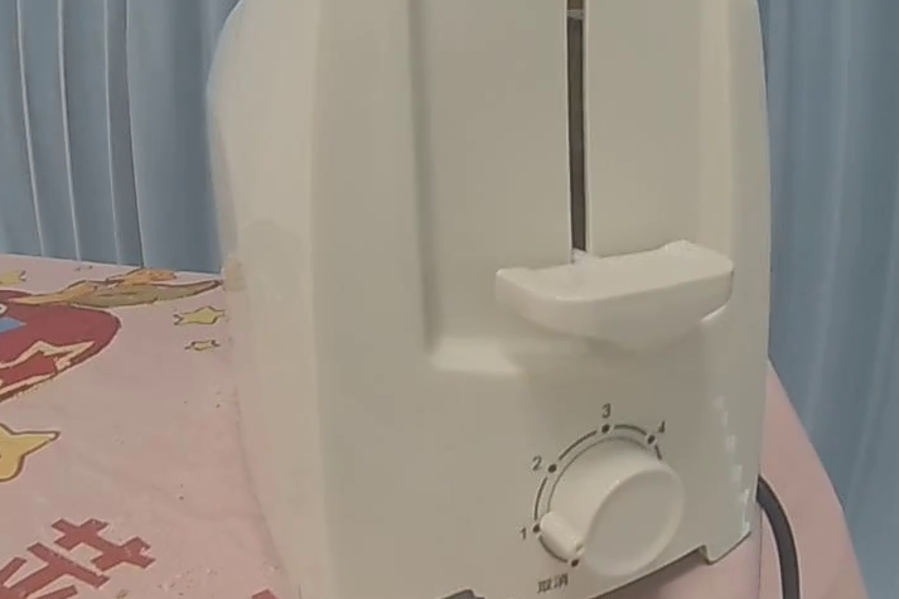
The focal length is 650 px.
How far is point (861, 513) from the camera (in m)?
0.908
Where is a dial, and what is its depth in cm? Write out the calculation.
Location: (609, 517)
Opposite edges: (584, 565), (645, 443)
Apparent size = √((645 - 584)² + (565 - 443)²) = 136 px
Actual size ≈ 2.9 cm
Depth = focal length · actual size / apparent size = 650 · 2.9 / 136 = 13.9 cm
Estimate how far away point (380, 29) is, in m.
0.110
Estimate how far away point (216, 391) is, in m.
0.303
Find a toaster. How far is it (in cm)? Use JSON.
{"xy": [483, 154], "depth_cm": 12.4}
